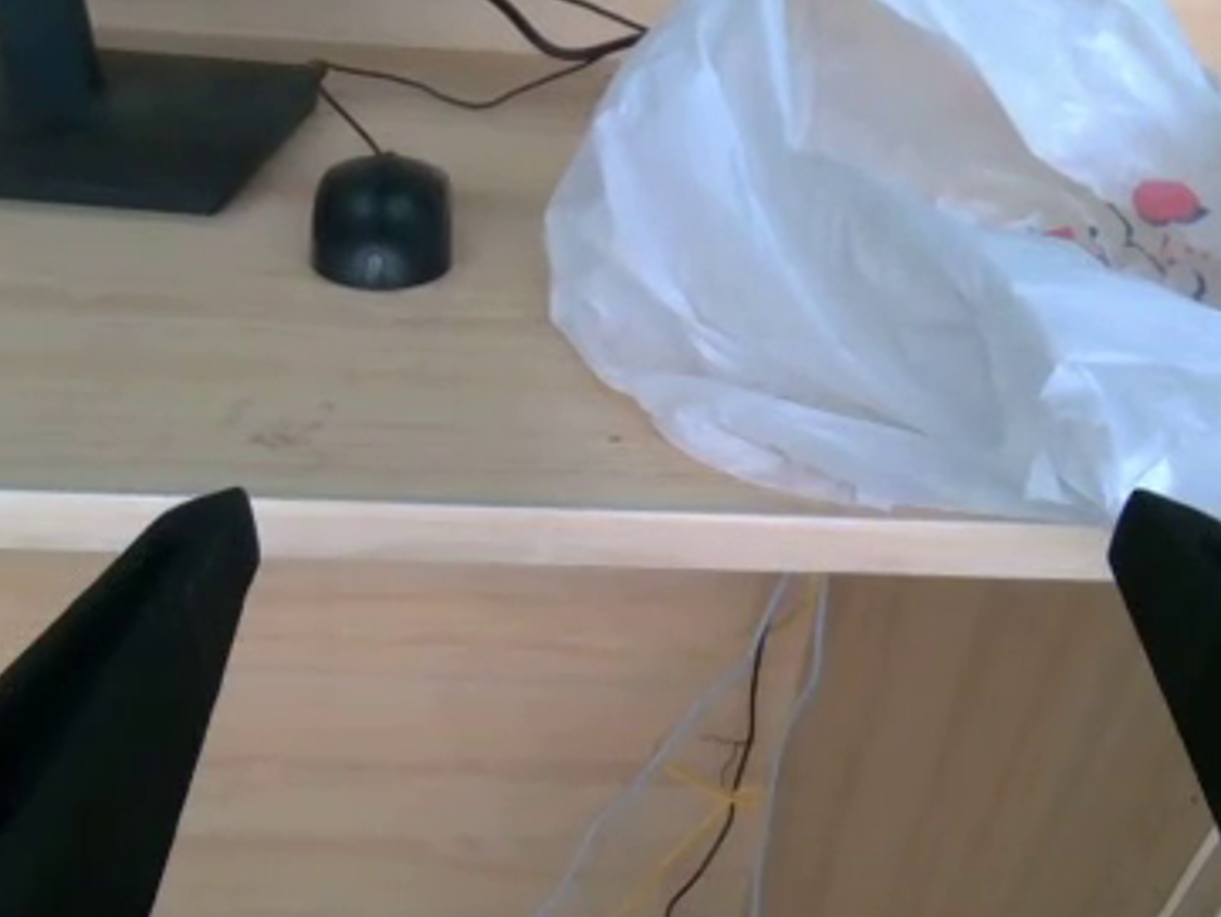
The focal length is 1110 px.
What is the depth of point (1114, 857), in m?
0.500
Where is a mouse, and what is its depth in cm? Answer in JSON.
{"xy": [383, 211], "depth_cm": 40.6}
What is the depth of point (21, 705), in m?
0.091
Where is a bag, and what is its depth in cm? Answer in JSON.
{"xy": [969, 275], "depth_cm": 23.9}
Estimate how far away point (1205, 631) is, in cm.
11.5
